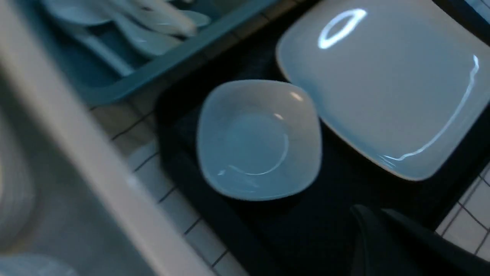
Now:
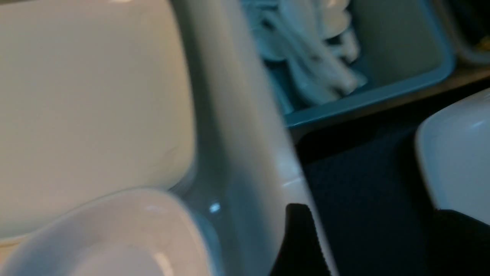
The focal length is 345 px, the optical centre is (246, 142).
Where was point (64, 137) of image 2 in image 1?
out of view
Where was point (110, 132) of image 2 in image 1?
out of view
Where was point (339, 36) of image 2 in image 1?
out of view
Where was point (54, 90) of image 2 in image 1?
out of view
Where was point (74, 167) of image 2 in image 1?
out of view
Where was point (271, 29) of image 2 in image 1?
out of view
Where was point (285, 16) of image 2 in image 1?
out of view
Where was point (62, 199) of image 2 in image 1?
out of view
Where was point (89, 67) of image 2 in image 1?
out of view
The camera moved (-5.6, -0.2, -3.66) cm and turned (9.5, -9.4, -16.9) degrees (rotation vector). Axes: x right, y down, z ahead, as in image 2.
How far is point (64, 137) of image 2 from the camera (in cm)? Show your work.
In image 1: out of view, so can't triangulate
Depth by eye: about 32.5 cm
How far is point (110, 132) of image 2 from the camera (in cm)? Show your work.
In image 1: out of view, so can't triangulate
Depth by eye: about 33.0 cm
